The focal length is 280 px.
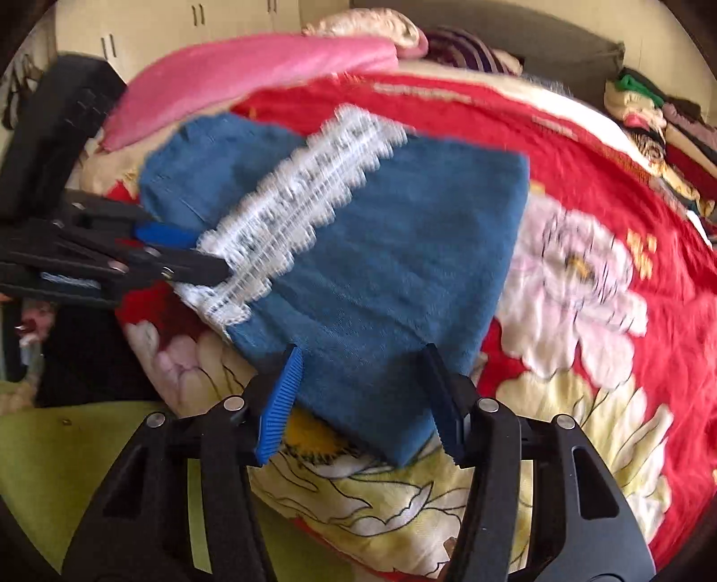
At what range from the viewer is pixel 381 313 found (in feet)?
0.411

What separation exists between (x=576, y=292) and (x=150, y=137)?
2.750 ft

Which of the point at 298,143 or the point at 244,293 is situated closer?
the point at 244,293

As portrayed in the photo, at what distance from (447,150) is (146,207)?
25.3 cm

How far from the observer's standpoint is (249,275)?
0.475ft

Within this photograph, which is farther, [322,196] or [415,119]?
[415,119]

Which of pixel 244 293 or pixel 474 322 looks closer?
pixel 474 322

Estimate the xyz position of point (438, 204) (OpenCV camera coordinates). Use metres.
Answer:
(0.050, -0.050, 0.162)

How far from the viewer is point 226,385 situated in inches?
4.95

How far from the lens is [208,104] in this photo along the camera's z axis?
551mm

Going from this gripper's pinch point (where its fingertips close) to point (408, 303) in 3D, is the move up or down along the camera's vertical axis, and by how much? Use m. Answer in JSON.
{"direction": "up", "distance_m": 0.028}

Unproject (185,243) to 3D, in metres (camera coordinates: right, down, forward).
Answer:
(-0.119, -0.028, 0.161)

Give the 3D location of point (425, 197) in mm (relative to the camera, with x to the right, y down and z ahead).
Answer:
(43, -57, 168)

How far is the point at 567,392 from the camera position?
0.098 meters

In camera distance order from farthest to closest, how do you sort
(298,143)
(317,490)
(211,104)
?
(211,104) → (298,143) → (317,490)

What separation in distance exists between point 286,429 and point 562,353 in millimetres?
142

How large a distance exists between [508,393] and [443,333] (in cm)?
4.2

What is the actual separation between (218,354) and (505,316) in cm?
15.7

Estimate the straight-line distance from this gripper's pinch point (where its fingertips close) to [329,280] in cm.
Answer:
4.3

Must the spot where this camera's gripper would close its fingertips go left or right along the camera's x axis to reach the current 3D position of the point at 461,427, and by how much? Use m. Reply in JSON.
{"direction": "right", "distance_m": 0.029}

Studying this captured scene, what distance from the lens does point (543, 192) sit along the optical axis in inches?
7.73

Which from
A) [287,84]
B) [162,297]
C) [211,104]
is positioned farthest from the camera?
[287,84]

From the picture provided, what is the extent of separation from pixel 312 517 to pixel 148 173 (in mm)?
300

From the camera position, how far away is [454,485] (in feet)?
0.296

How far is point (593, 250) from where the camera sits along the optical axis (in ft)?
0.499

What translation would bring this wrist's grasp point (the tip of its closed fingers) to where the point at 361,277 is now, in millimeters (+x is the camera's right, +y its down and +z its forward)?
(0, -40, 8)

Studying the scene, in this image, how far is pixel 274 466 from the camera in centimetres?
10.4
